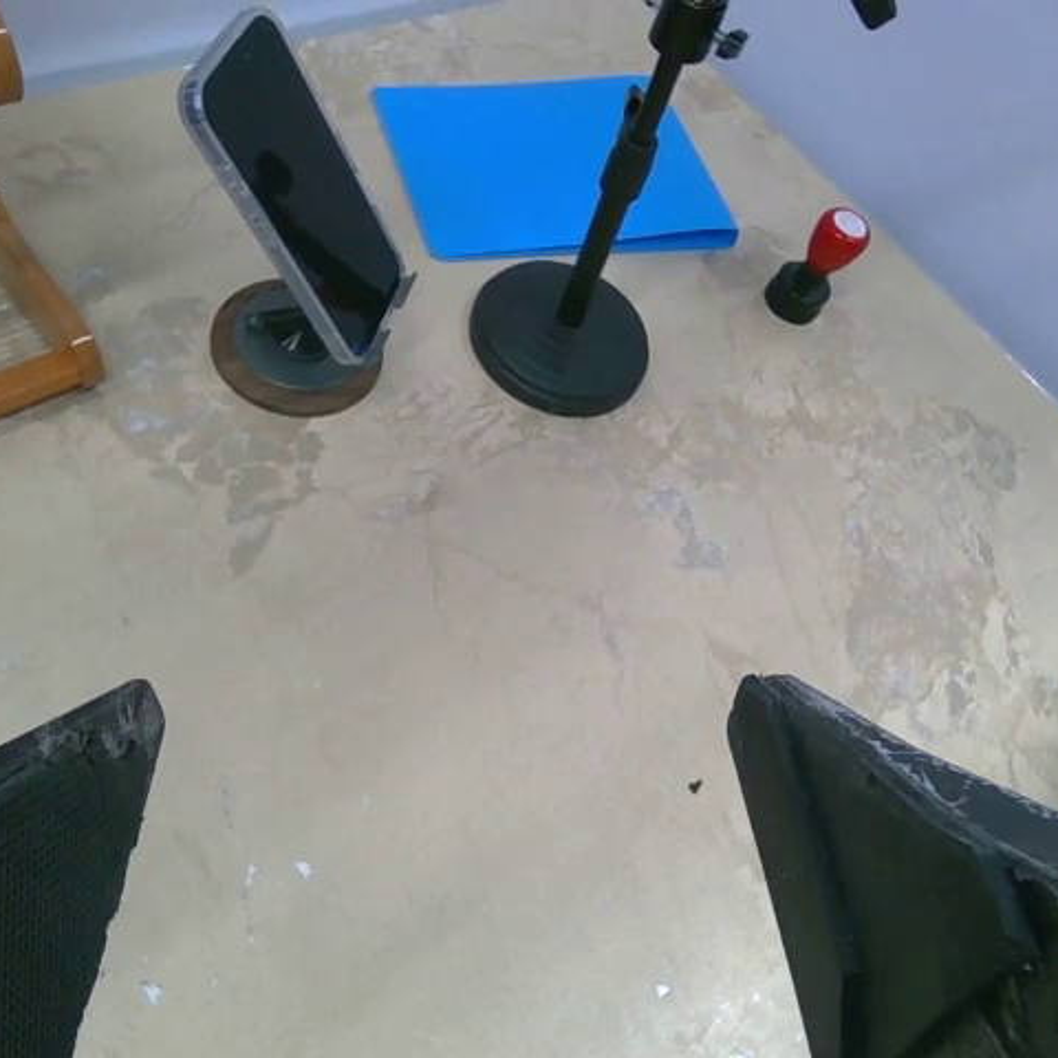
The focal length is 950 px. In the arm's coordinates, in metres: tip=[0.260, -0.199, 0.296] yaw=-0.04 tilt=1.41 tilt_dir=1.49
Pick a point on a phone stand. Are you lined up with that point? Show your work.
Phone stand: pixel (556, 325)
Going straight down, the gripper lands at: (303, 969)
Offset right in the image ≈ 0.103 m
Offset up in the image ≈ 0.355 m
Image right, in the arm's axes = (cos(yaw), sin(yaw)) = (cos(-0.04), sin(-0.04)) = (0.999, -0.040)
Image up, in the arm's axes = (-sin(yaw), cos(yaw)) = (0.040, 0.999)
Move = offset right × image right + offset up × image up = 0.103 × (0.999, -0.040) + 0.355 × (0.040, 0.999) = (0.117, 0.351) m
New position = tip + move = (0.260, -0.199) + (0.117, 0.351) = (0.377, 0.152) m
Length of the move = √(0.117² + 0.351²) = 0.370 m
Lined up (within 0.02 m)? 0.370 ≥ 0.02, so no
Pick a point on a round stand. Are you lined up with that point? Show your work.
Round stand: pixel (283, 373)
Going straight down, the gripper lands at: (303, 969)
Offset right in the image ≈ -0.048 m
Offset up in the image ≈ 0.286 m
Image right, in the arm's axes = (cos(yaw), sin(yaw)) = (cos(-0.04), sin(-0.04)) = (0.999, -0.040)
Image up, in the arm's axes = (-sin(yaw), cos(yaw)) = (0.040, 0.999)
Move = offset right × image right + offset up × image up = -0.048 × (0.999, -0.040) + 0.286 × (0.040, 0.999) = (-0.037, 0.288) m
New position = tip + move = (0.260, -0.199) + (-0.037, 0.288) = (0.223, 0.089) m
Length of the move = √((-0.037)² + 0.288²) = 0.290 m
Lined up (within 0.02 m)? 0.290 ≥ 0.02, so no
